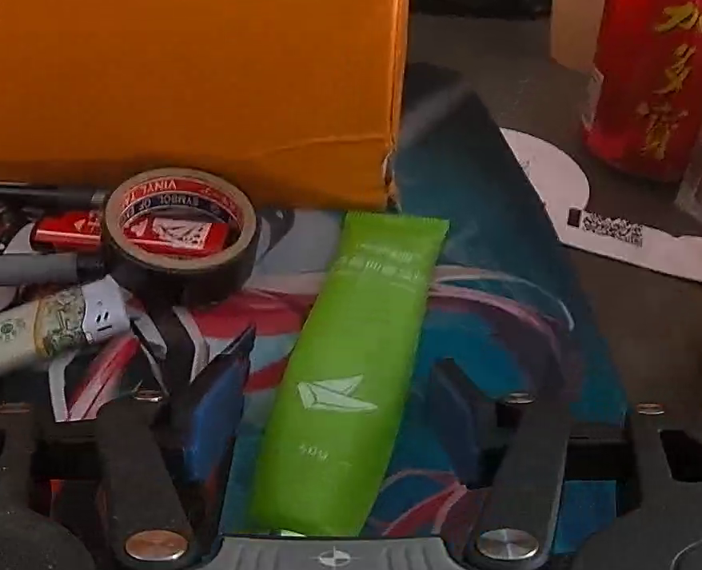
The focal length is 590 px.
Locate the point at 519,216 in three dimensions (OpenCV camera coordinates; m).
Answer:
(0.068, -0.027, 0.232)

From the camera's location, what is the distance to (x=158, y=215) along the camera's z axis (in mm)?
207

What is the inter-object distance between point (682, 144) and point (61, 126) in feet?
0.86

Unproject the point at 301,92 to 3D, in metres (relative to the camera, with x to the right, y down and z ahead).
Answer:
(-0.016, -0.065, 0.193)

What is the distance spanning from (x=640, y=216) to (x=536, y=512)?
0.21m

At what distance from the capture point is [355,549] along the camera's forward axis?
0.191ft

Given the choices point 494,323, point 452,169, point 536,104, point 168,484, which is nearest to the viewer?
point 168,484

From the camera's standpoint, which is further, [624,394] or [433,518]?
[624,394]

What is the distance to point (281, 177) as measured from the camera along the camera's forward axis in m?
0.22

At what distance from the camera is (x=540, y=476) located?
72mm

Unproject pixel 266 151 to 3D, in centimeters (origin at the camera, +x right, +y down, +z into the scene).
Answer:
(-3.0, -4.8, 20.9)

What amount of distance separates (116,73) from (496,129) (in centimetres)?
17.9

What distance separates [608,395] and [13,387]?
185mm

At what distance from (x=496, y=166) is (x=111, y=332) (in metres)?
0.17

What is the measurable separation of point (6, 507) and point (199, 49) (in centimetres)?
16.2

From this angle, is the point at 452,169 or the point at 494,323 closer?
the point at 494,323

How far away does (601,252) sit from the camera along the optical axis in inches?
8.65

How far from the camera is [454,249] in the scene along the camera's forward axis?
21.7cm

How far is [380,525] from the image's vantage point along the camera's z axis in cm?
13.7

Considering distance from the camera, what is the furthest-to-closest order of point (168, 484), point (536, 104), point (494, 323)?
point (536, 104)
point (494, 323)
point (168, 484)

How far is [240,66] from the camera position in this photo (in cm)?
18.6

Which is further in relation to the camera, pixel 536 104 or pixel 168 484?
pixel 536 104

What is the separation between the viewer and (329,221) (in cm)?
22.5
